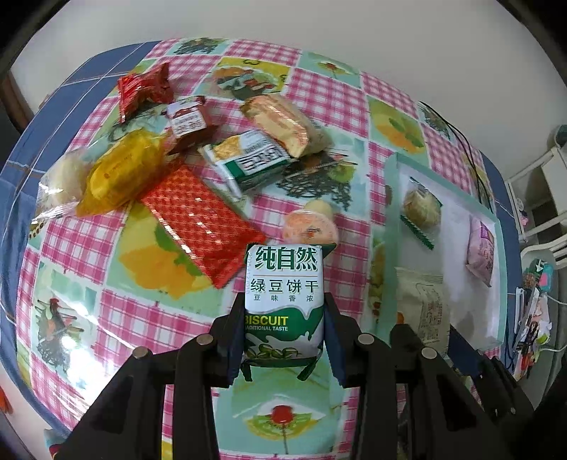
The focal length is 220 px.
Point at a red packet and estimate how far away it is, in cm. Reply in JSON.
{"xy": [215, 237], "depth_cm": 17.2}
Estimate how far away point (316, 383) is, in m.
0.160
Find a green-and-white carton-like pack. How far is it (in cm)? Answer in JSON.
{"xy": [284, 277], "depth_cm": 10.7}
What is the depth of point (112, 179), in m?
0.136
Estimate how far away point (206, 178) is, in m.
0.194
